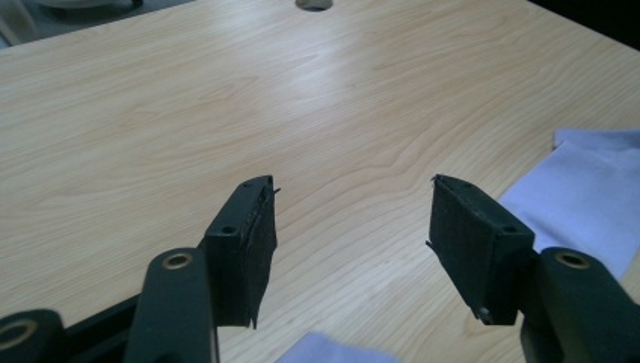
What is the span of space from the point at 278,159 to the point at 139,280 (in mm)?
124

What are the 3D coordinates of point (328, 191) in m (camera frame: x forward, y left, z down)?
(0.239, -0.007, 0.008)

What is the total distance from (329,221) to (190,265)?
0.534 ft

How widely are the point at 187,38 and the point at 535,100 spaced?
36.2 centimetres

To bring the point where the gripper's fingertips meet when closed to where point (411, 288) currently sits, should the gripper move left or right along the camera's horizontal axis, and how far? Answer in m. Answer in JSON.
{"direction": "right", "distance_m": 0.046}

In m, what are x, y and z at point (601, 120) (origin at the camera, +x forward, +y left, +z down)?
(0.291, -0.254, -0.054)

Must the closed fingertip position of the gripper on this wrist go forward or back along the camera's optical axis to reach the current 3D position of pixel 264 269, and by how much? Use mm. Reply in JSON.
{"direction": "back", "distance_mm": 25}

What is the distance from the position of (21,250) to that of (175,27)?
275 mm

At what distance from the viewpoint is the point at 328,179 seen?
246 millimetres

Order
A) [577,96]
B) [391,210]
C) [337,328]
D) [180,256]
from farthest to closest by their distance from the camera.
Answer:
[577,96] → [391,210] → [337,328] → [180,256]

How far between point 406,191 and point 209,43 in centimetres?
26.7

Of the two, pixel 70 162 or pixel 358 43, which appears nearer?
pixel 70 162

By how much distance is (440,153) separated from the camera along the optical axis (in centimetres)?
26.4

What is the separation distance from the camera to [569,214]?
22.8 centimetres

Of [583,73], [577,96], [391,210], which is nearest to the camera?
[391,210]

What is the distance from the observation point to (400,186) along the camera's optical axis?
0.797ft

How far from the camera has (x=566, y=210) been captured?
0.229 m

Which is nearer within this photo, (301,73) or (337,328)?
(337,328)

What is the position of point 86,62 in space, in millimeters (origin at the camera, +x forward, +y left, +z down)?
(329, 235, -120)

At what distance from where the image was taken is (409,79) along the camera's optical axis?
322 millimetres

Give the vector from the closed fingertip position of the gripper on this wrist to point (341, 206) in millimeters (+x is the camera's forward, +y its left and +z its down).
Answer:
(119, -6, 11)

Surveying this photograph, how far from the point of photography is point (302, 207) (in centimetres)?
23.1

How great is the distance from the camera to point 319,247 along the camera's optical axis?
0.699ft

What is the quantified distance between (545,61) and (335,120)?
24.7cm

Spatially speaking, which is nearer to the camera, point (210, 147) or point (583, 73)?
point (210, 147)

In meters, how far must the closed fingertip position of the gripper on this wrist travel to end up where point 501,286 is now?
0.053

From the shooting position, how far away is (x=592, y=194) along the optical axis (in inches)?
9.39
